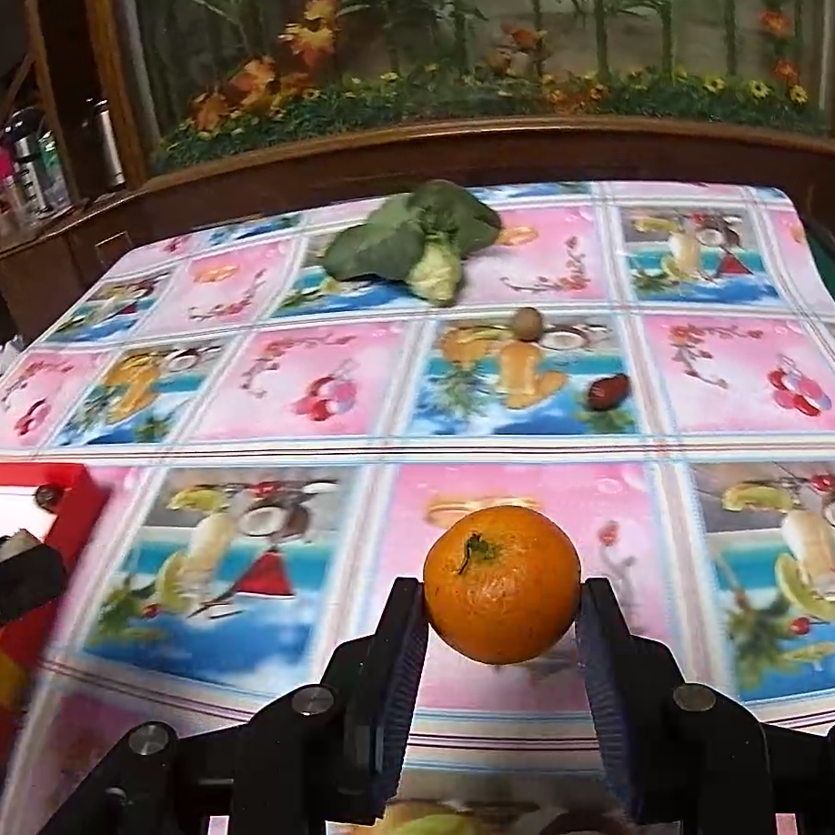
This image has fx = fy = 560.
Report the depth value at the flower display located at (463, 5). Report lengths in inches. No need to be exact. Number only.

38

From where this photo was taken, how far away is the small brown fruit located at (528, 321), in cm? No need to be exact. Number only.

36

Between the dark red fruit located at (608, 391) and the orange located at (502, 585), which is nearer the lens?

orange

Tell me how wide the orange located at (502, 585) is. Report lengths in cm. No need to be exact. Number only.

3

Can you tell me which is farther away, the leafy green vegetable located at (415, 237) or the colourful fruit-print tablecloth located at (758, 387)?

leafy green vegetable

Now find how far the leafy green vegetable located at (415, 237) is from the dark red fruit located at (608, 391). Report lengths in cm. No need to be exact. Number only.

19

